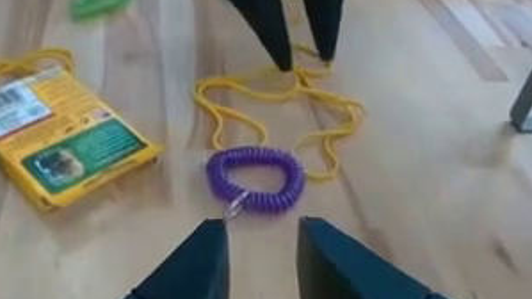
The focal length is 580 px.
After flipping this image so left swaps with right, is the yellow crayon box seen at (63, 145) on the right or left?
right

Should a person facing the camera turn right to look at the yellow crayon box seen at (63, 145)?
yes

